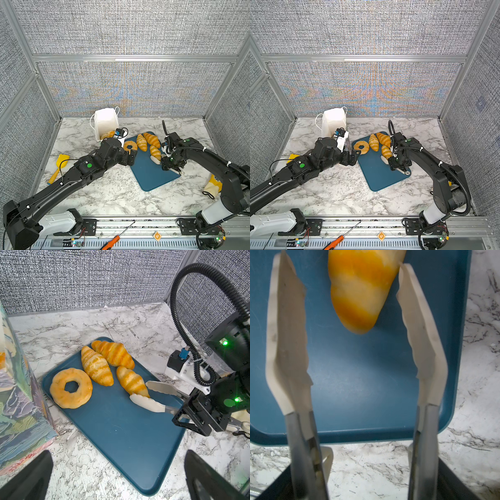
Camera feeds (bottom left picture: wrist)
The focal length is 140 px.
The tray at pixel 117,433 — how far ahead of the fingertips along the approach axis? About 19.4 centimetres
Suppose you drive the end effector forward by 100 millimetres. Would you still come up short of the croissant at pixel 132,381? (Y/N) Y
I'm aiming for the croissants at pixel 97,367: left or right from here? Left
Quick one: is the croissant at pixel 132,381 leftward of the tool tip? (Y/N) N
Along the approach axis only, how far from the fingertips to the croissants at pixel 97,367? About 29.1 centimetres
